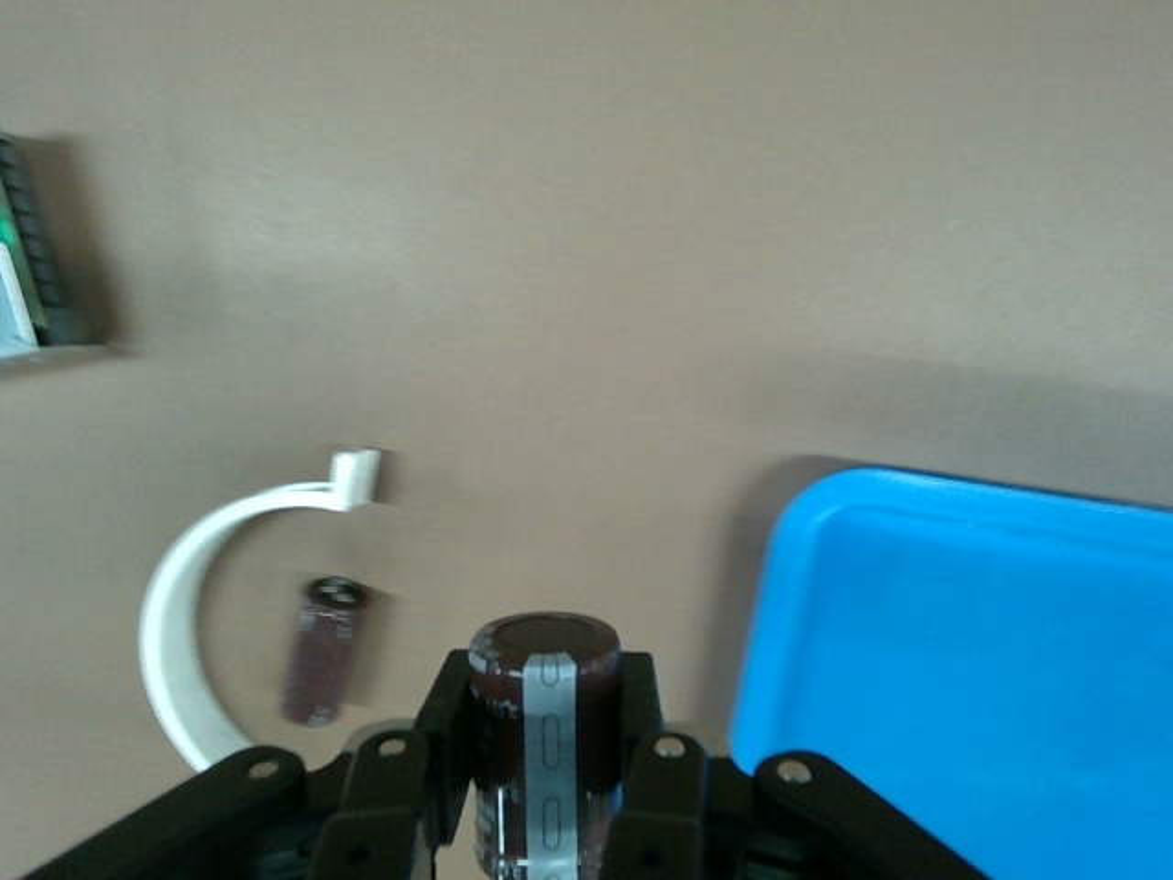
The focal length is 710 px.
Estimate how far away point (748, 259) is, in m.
0.294
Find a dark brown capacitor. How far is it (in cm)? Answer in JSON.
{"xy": [543, 706], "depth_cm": 12.9}
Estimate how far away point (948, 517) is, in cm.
30.3
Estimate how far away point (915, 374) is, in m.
0.296
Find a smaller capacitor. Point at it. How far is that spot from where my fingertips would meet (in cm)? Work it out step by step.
Where the fingertips would meet: at (547, 716), depth ≈ 16.4 cm
Smaller capacitor: at (325, 649), depth ≈ 31.3 cm
Forward = object depth − fingertip depth = 31.3 − 16.4 = 14.9 cm
Right of the fingertips ≈ -10.8 cm
Down from the fingertips ≈ 2.7 cm
Distance = √(forward² + right² + down²) = √(14.9² + (-10.8)² + 2.7²) = 18.6 cm
